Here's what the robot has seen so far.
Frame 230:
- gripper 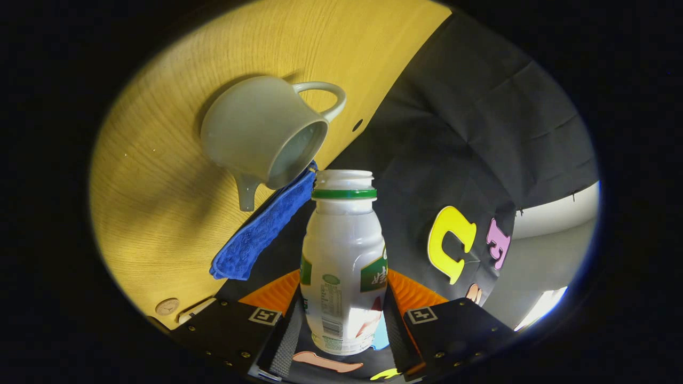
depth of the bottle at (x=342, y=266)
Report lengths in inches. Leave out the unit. 3.0
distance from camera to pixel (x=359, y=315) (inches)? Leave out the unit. 3.0
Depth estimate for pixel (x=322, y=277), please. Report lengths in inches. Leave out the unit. 3.1
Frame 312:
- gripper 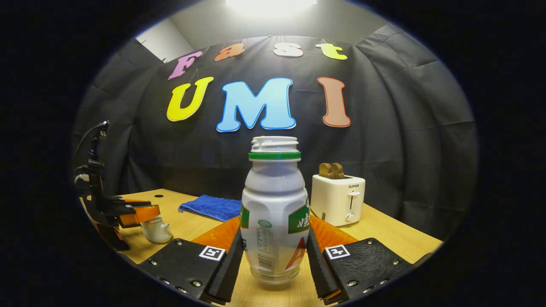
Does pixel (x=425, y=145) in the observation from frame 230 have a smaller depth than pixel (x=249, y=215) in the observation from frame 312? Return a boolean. False
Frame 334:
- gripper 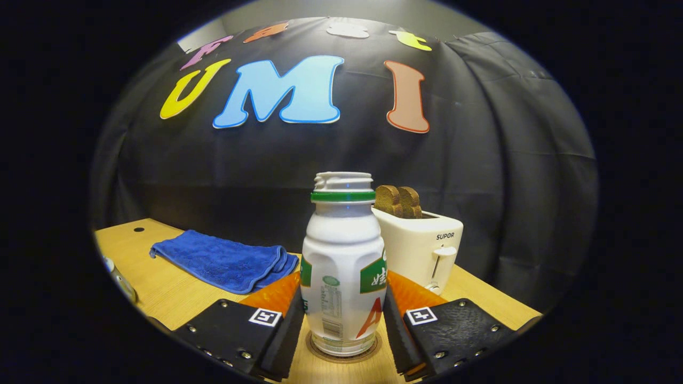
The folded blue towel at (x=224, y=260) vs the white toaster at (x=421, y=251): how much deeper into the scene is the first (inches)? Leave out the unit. 2.9
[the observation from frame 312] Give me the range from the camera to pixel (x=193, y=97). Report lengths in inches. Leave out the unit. 22.9
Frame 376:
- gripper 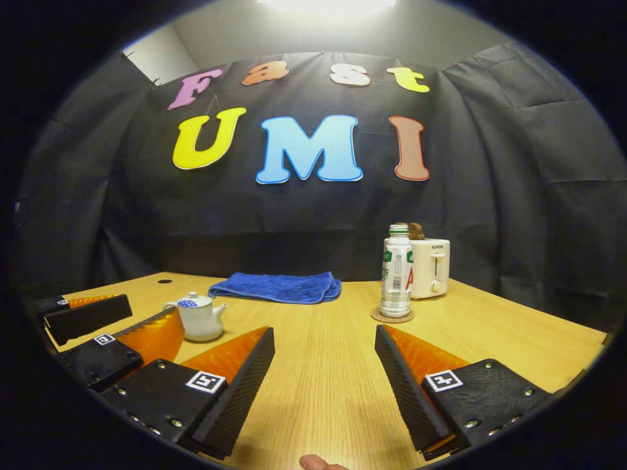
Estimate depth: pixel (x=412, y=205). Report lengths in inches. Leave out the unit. 25.9
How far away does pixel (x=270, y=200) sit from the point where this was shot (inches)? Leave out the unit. 25.6
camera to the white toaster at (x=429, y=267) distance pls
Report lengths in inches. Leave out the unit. 17.3
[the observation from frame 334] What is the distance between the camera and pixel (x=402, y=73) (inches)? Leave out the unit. 15.1
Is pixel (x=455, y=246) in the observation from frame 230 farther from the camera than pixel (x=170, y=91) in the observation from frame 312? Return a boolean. False
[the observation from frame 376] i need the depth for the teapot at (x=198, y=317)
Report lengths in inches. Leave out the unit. 10.0
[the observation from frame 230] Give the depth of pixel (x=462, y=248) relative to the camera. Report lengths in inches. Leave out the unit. 20.9
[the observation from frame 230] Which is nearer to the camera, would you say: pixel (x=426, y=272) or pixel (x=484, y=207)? pixel (x=426, y=272)
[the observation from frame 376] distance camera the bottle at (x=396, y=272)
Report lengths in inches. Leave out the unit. 14.1
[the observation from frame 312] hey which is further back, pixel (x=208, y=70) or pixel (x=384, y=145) pixel (x=208, y=70)
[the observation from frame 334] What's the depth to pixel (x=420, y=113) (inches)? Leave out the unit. 15.7
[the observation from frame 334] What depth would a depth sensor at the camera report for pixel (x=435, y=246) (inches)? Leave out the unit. 7.4
